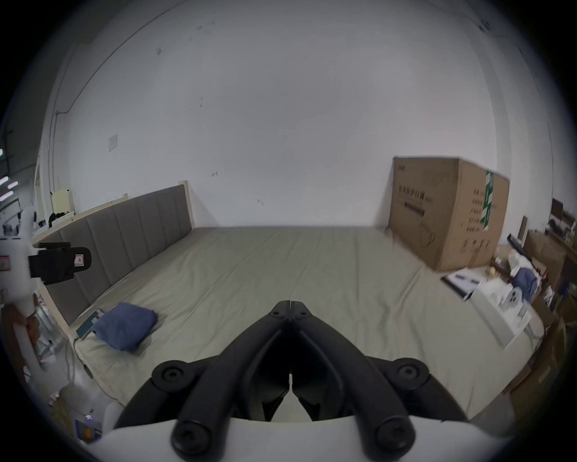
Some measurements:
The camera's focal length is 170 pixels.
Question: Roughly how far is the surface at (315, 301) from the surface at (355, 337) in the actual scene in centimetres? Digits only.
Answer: 17.1

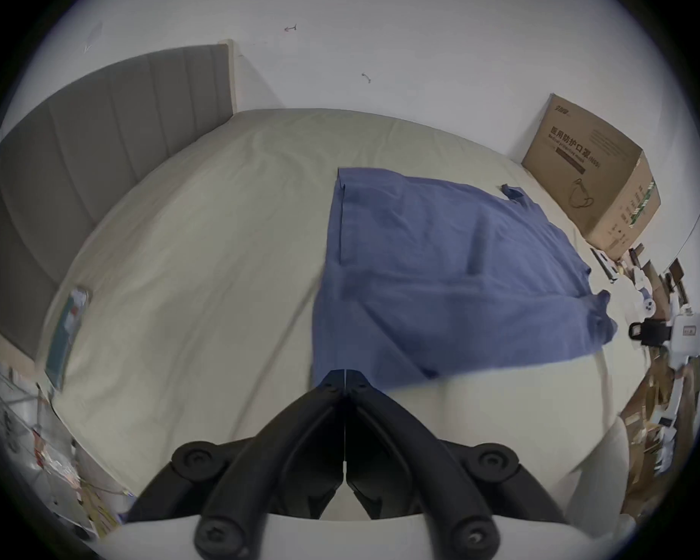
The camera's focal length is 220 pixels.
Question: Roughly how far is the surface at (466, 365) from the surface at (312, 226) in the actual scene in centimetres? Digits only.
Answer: 24.6

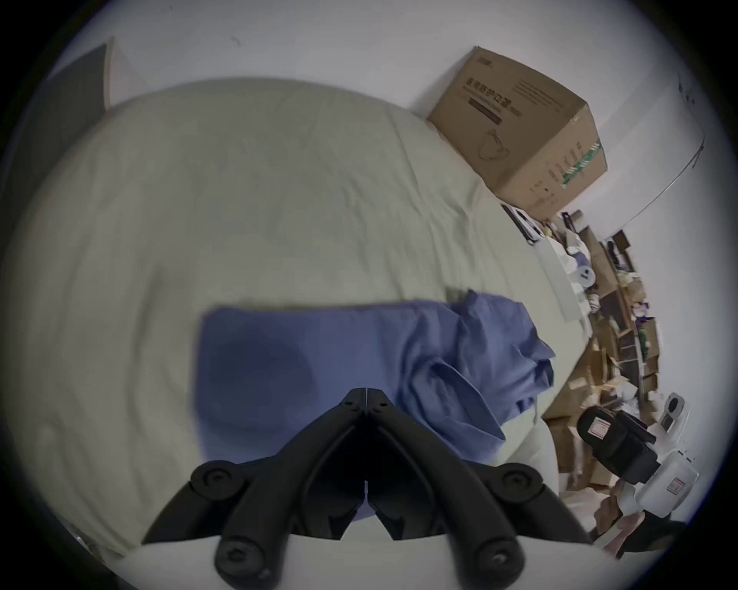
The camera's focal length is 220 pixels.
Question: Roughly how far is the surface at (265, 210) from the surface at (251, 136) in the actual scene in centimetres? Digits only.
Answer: 19.5

